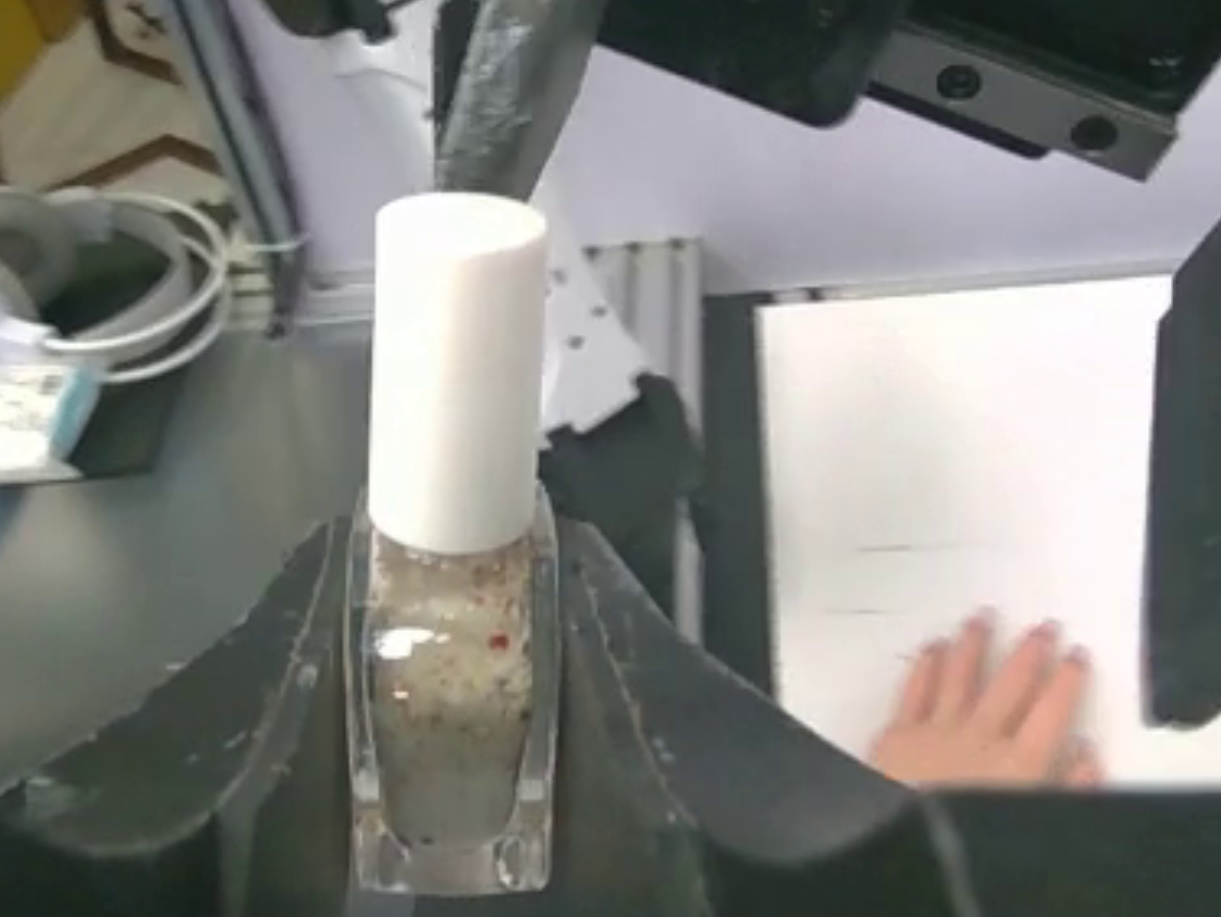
Query: The tall white cylindrical cap at [455, 256] doesn't move, so does the black strip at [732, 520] have to travel farther from the camera or closer to the camera to get to it?
Result: closer
Query: Seen from the wrist camera, is moving the tall white cylindrical cap at [455, 256] toward the black strip a move to the right or to the left?
Result: right
Query: Toward the black strip, does the tall white cylindrical cap at [455, 256] need to move up or down in the image?
Result: down
Query: I'm curious, is the tall white cylindrical cap at [455, 256] wider than 2.7 cm? Yes or no?
Result: no
